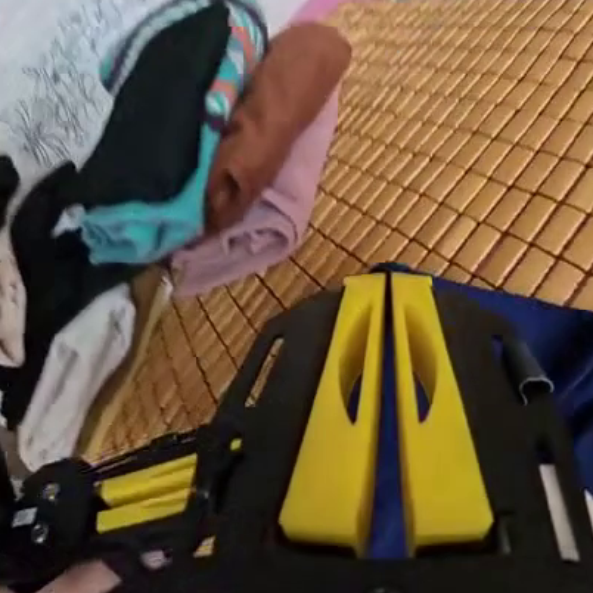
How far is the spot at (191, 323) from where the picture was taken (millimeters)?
Roughly 558 mm
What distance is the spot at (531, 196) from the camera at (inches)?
Roughly 11.4 in
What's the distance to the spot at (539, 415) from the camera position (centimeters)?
Roughly 6.7 cm
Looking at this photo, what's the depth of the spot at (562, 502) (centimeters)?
Roughly 5.4 cm
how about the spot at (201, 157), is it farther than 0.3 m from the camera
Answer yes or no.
Yes
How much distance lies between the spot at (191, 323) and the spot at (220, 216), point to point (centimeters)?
Roughly 18.3 cm
